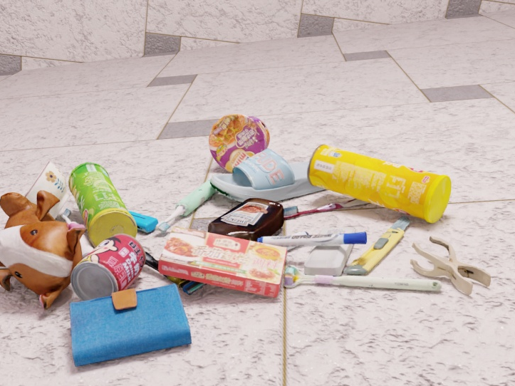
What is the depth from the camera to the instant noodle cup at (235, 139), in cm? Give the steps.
Edges: (211, 155), (262, 121)
Real span across the line of sight ≈ 11.8 cm
Apparent span = sqrt((262 - 211)^2 + (155 - 121)^2) = 61 px
Focal length ≈ 650 px
Depth = focal length * real span / apparent span = 650 * 11.8 / 61 = 125.7 cm
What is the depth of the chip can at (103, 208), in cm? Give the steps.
Edges: (85, 162), (113, 235)
Real span across the line of sight ≈ 12.4 cm
Apparent span = sqrt((113 - 85)^2 + (235 - 162)^2) = 78 px
Depth = focal length * real span / apparent span = 650 * 12.4 / 78 = 103.3 cm
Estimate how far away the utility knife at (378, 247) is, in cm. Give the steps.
Edges: (345, 274), (408, 218)
Real span across the line of sight ≈ 11.6 cm
Apparent span = sqrt((408 - 345)^2 + (274 - 218)^2) = 84 px
Depth = focal length * real span / apparent span = 650 * 11.6 / 84 = 89.8 cm
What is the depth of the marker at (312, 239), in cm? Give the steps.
Edges: (258, 241), (366, 237)
Real span across the line of sight ≈ 14.3 cm
Apparent span = sqrt((366 - 258)^2 + (241 - 237)^2) = 108 px
Depth = focal length * real span / apparent span = 650 * 14.3 / 108 = 86.1 cm
